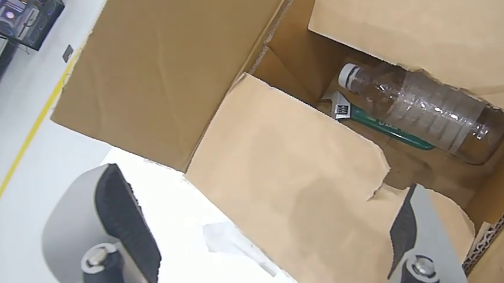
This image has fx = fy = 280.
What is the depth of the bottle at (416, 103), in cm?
28.6
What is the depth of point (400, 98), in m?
0.287
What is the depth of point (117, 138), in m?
0.260
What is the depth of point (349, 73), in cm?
32.8
